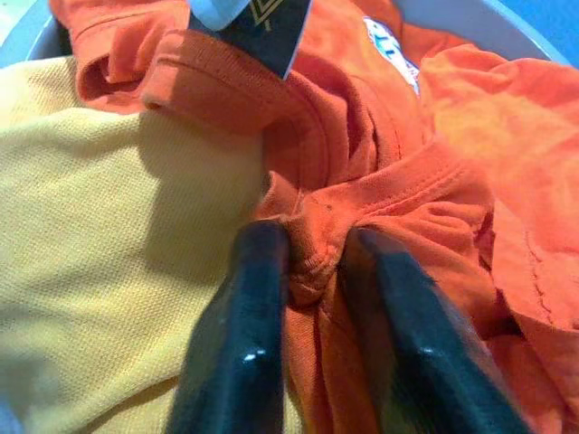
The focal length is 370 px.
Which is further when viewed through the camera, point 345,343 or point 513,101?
point 513,101

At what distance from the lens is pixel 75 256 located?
0.09m

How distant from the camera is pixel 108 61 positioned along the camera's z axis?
125 millimetres

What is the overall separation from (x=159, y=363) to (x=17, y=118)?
0.09m

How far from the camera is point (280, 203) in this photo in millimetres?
104

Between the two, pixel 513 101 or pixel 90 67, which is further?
pixel 513 101

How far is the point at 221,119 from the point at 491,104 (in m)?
0.19

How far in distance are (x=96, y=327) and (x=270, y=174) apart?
0.195 ft

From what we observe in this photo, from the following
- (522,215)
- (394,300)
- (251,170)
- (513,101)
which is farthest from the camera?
(513,101)

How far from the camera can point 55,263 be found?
0.297 ft

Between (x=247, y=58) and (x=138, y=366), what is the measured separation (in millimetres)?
79

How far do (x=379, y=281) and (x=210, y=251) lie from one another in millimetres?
52

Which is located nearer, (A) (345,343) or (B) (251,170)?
(A) (345,343)

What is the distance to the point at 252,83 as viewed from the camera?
0.318 feet

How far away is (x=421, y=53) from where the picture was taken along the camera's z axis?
0.27 m

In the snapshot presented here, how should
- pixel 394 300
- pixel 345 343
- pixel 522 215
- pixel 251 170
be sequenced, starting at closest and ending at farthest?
1. pixel 394 300
2. pixel 345 343
3. pixel 251 170
4. pixel 522 215

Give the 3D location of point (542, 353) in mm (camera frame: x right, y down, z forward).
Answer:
(64, 34, 93)

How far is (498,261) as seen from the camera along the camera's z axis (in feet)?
0.39

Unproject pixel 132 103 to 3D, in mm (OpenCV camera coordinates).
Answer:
(-52, -38, 120)

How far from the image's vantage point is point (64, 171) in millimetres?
101

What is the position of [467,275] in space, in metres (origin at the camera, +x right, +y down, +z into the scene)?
(0.050, 0.016, 0.105)

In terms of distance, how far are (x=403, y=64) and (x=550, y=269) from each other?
185 mm

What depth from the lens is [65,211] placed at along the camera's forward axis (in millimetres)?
97
